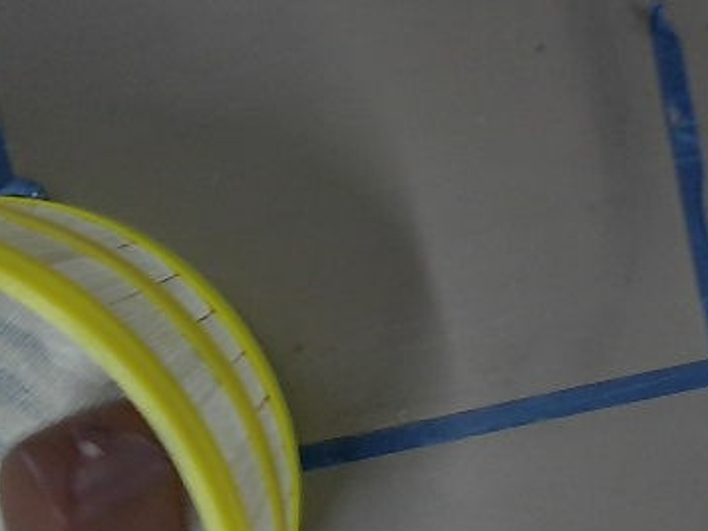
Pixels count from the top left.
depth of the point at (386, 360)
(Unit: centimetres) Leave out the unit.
33.6
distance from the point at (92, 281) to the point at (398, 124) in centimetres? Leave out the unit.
13.2
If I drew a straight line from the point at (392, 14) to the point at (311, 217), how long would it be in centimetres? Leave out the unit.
7.6
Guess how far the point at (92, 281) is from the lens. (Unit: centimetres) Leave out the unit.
24.0
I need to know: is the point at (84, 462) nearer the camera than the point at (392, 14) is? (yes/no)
yes
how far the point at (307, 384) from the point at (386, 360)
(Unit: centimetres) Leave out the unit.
3.1
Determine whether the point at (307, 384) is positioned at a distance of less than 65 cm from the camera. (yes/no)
yes
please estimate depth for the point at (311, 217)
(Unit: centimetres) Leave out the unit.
33.3
